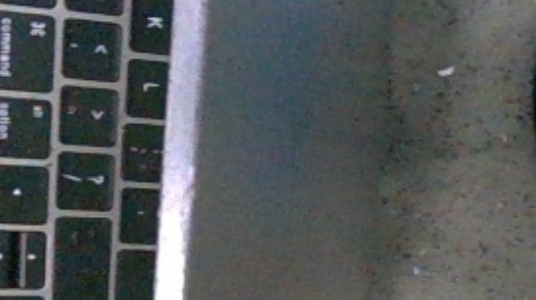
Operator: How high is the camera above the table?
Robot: 24.5 cm.
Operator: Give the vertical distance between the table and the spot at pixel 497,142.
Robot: 0.0 cm.
